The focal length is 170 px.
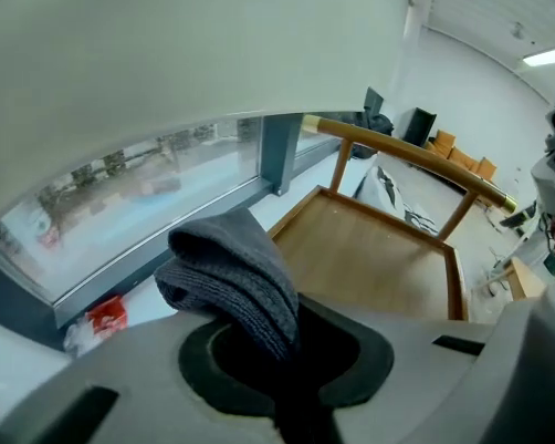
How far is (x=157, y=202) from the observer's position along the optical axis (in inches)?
18.00

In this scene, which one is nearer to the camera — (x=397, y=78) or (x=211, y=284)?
(x=211, y=284)

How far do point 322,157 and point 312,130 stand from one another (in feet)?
2.85

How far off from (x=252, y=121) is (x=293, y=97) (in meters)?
0.23

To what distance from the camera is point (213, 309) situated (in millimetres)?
79

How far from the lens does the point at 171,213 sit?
499 millimetres

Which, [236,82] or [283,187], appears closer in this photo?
[236,82]

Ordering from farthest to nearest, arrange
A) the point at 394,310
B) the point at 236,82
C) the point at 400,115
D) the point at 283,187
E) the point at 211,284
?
the point at 400,115 → the point at 283,187 → the point at 236,82 → the point at 394,310 → the point at 211,284

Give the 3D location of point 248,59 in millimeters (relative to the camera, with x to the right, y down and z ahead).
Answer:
(-54, -293, 222)

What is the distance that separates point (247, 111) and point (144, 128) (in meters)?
0.20

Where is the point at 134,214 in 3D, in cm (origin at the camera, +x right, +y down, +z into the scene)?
(-43.1, -1.6, 41.5)

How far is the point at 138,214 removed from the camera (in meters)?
0.43

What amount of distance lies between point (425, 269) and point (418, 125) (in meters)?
3.55

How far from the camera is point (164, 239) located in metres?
0.44

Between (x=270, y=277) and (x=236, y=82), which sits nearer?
(x=270, y=277)

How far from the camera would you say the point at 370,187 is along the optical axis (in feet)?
2.92

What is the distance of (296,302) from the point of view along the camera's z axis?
8.9 centimetres

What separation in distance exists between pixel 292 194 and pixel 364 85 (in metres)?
0.82

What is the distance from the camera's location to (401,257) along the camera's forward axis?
0.22 meters

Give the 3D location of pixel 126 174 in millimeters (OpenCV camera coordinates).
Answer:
(-402, -119, 345)

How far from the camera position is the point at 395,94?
1858mm

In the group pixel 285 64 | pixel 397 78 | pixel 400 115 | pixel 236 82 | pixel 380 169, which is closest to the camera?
pixel 236 82

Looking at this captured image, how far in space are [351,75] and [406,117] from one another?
9.691 ft
